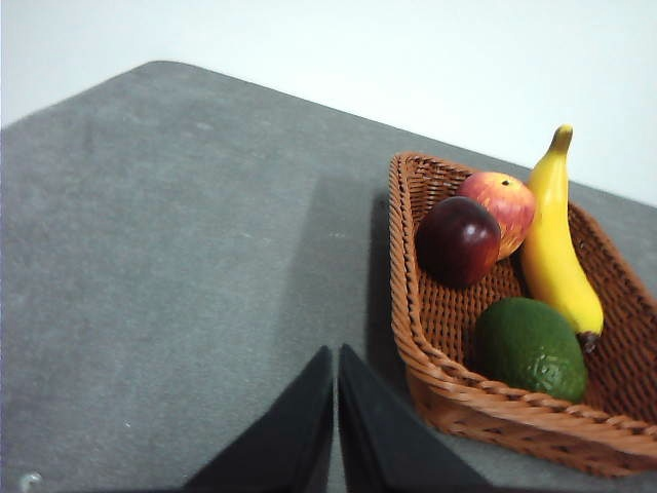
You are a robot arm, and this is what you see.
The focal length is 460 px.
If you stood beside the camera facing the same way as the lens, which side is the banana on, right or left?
right
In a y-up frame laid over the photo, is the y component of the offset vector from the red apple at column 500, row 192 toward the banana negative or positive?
negative
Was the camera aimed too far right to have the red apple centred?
no
